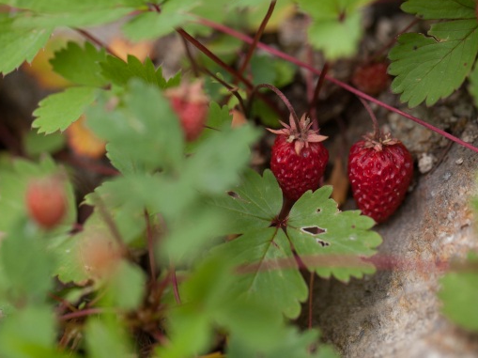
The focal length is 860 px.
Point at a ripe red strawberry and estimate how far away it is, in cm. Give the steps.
Location: (379, 175)
Opposite edges: (377, 222), (379, 137)
Size in the image = √((379 - 377)² + (222 - 137)²) = 85 px
Real size ≈ 1.7 cm
Distance = focal length · real size / size in the image = 860 · 1.7 / 85 = 17.2 cm
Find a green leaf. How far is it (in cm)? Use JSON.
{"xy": [11, 194], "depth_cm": 19.3}
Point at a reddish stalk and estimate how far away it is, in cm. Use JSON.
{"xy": [345, 85], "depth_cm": 18.7}
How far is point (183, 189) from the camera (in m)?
0.14
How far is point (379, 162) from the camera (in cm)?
17.3
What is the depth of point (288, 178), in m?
0.17
